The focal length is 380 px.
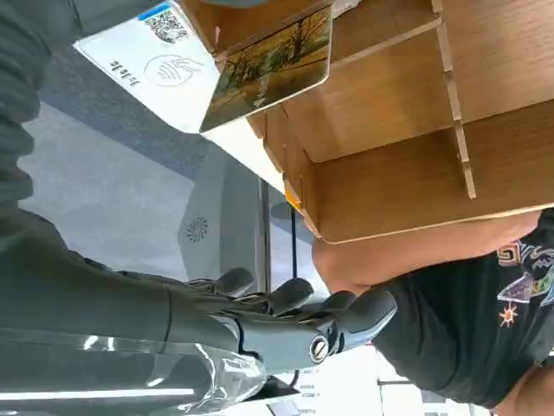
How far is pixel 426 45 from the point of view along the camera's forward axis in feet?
0.693

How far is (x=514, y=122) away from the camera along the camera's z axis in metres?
0.237

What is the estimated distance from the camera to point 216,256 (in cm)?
114.0

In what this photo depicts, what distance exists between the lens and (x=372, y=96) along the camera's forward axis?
0.246 meters

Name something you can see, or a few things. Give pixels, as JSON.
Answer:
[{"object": "cards", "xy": [260, 61]}]

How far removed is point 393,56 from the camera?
8.67 inches

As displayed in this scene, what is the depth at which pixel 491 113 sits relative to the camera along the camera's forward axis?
24.4 centimetres

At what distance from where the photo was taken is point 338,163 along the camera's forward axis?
11.66 inches
